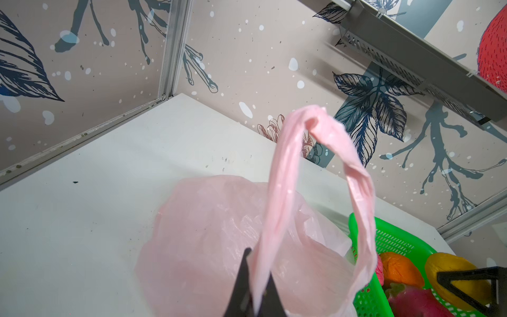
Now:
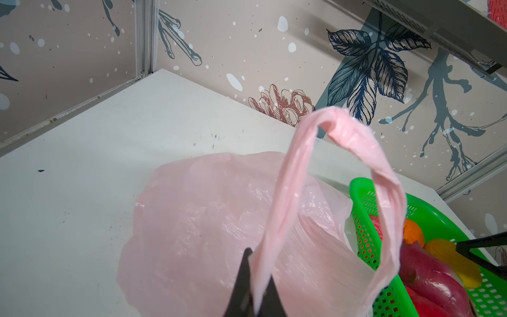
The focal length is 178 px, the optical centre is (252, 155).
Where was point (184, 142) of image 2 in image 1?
[198, 163]
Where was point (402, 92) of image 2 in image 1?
[402, 131]
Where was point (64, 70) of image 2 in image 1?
[101, 92]
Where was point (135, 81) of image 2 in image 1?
[156, 102]
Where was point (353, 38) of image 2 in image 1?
[356, 81]
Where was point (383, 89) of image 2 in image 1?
[383, 128]
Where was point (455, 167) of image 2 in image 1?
[455, 207]
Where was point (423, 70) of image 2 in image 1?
[421, 114]
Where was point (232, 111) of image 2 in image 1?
[241, 136]
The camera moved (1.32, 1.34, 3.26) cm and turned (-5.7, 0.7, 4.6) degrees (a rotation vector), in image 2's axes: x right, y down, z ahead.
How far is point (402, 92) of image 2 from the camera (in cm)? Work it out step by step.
Same point in image 1: (402, 131)
Lens distortion: small
With the camera's turn undone = (402, 131) rotated by (5.7, -0.7, -4.6) degrees = (398, 101)
Disparity in y = 101 - 92 = 9 px, too small to triangulate
Depth by eye ~ 56.1 cm
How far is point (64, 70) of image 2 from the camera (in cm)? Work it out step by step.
Same point in image 1: (101, 92)
Lens distortion: small, but non-square pixels can throw off triangulation
Depth by eye ~ 34.5 cm
